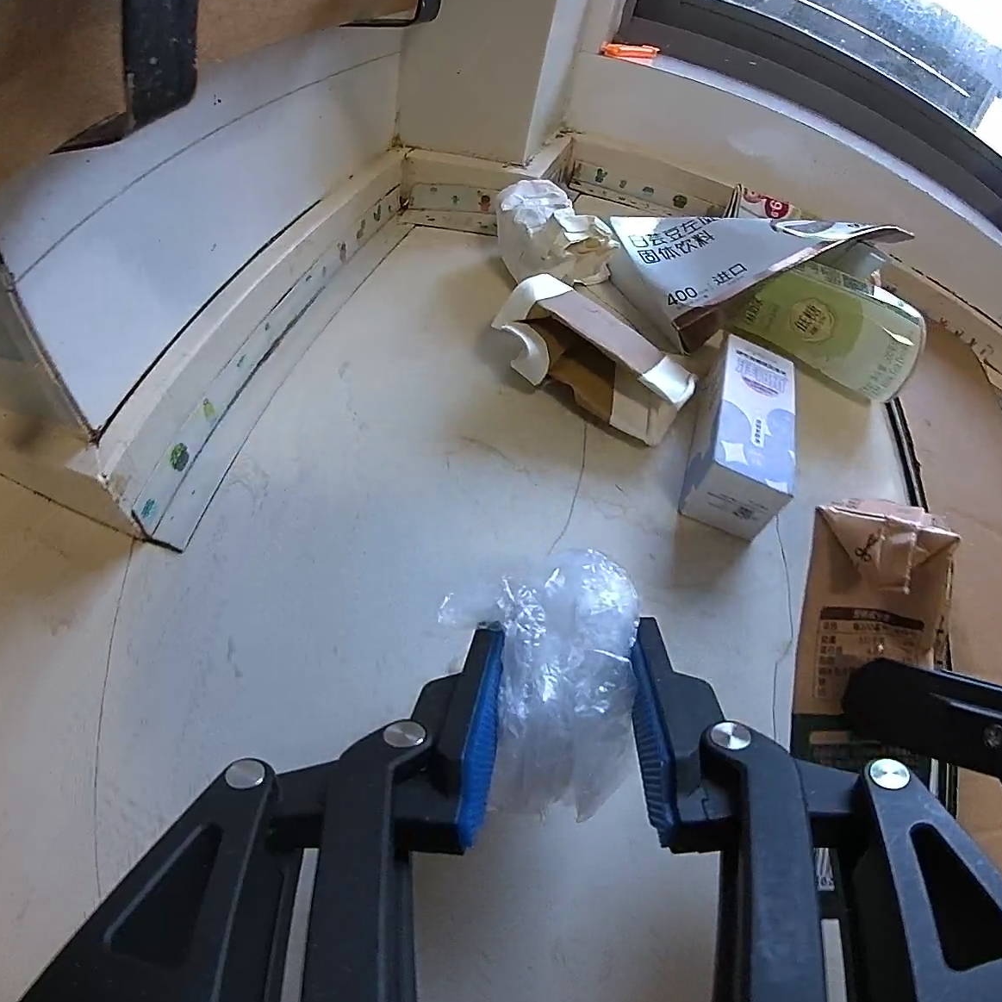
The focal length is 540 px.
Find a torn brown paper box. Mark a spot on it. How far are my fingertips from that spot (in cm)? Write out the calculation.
Where the fingertips would meet: pixel (558, 641), depth: about 13.1 cm
Torn brown paper box: pixel (576, 345), depth: about 22.0 cm
Ahead = object depth - fingertip depth = 22.0 - 13.1 = 8.9 cm
Right of the fingertips: about 0.8 cm
Down from the fingertips: about -10.1 cm
Distance = sqrt(ahead^2 + right^2 + down^2) = sqrt(8.9^2 + 0.8^2 + (-10.1)^2) = 13.5 cm
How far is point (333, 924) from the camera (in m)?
0.040
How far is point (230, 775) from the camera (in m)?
0.061
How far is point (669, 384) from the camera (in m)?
0.213
